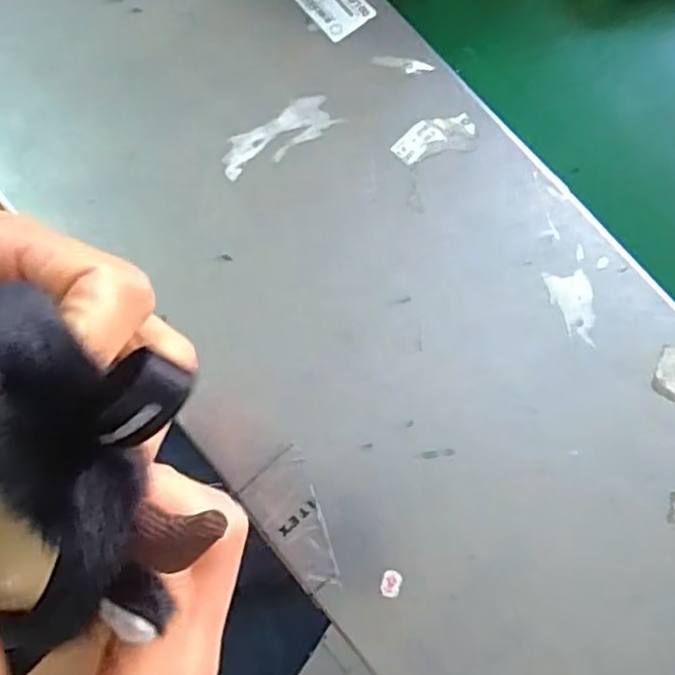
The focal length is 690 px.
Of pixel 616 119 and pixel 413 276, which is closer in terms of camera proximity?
pixel 413 276

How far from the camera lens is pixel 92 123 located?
39.2cm

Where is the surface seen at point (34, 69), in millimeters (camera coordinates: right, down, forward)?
(-169, -149, 402)

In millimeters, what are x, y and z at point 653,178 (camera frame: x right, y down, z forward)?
(185, -92, 398)

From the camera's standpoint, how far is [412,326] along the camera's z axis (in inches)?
14.02

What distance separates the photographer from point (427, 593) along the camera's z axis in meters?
0.323

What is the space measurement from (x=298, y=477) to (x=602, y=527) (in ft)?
0.500

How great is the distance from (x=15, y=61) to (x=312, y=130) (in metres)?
0.172

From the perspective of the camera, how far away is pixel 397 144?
1.250 feet

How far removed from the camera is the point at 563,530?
330 mm

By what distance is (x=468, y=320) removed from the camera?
35.6cm

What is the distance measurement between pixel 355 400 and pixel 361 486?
0.043 m

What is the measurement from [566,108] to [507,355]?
0.167 metres

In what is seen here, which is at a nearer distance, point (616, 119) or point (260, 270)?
point (260, 270)

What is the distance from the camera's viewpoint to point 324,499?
33.7 cm

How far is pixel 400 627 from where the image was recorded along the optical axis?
31.8 cm

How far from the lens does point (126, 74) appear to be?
40.3 cm

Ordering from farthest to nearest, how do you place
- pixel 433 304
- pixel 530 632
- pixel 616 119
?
pixel 616 119
pixel 433 304
pixel 530 632

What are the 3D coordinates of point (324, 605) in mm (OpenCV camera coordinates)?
(-6, 129, 323)

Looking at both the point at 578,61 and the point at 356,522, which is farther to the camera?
the point at 578,61

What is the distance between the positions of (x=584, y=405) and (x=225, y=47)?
0.282 metres

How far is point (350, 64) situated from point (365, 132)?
0.043m

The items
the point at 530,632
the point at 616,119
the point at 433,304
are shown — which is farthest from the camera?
the point at 616,119
